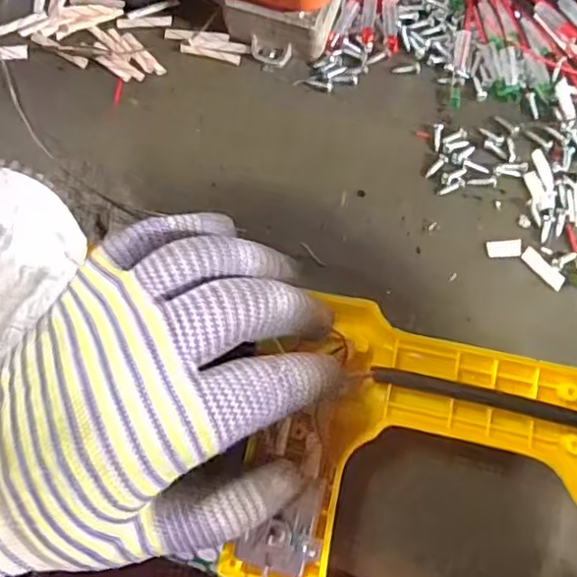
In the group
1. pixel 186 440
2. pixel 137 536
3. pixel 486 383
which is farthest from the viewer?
pixel 486 383

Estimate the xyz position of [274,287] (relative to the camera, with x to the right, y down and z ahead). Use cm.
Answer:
(-0.5, -0.2, 20.6)

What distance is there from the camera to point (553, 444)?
249 millimetres

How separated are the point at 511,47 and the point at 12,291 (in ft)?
0.87

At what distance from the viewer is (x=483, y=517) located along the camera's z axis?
27.5 centimetres

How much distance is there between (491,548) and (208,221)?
0.19 meters

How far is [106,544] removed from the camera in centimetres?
20.0

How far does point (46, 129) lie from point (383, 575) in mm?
267

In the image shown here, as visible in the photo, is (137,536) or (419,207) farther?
(419,207)

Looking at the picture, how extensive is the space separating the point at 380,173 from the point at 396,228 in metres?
0.03

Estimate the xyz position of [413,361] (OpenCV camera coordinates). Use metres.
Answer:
(0.053, 0.029, 0.261)

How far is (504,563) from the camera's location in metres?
0.27

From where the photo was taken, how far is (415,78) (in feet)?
1.00

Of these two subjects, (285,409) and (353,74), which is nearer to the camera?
(285,409)

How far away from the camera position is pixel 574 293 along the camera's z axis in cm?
29.0

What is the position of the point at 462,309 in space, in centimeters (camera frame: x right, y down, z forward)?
(8.1, 0.8, 28.6)

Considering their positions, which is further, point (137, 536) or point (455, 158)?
point (455, 158)

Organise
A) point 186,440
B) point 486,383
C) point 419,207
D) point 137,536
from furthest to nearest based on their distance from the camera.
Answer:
point 419,207
point 486,383
point 137,536
point 186,440

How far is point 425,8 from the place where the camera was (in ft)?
1.00

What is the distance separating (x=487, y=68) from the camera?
0.30m

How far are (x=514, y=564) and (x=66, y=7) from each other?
1.145ft

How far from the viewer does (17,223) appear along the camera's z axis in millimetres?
264

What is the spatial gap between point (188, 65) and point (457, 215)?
16.0 centimetres
